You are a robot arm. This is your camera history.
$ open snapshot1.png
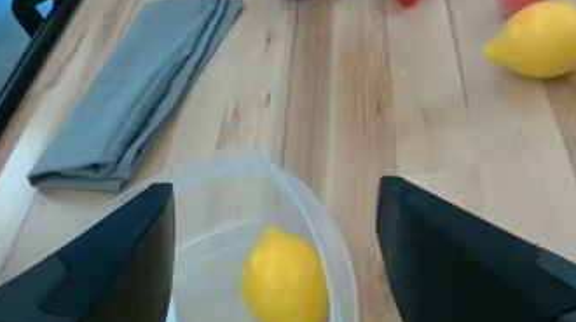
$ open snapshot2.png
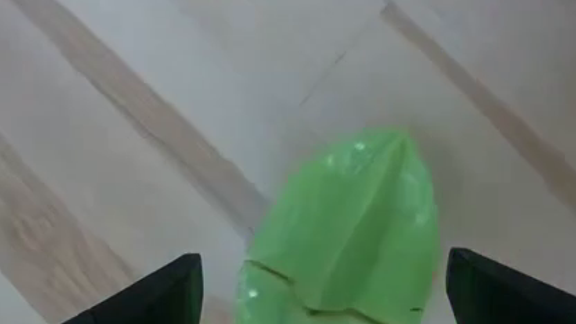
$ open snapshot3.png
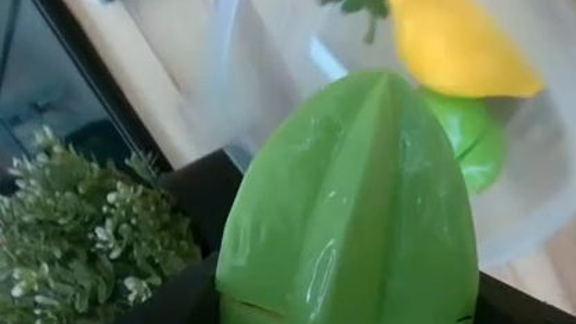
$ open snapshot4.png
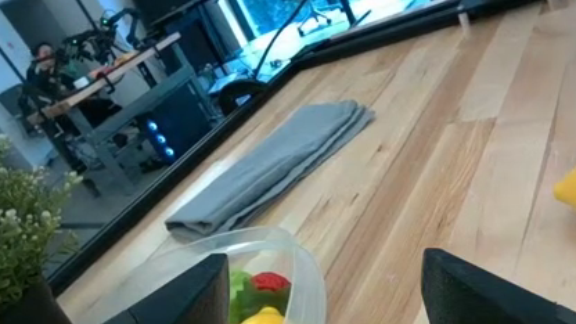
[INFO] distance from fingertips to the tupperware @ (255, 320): 5.5 in
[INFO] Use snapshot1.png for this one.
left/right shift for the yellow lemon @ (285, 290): 0.8 in to the right
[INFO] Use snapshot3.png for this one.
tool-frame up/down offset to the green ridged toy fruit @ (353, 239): 0.9 in up
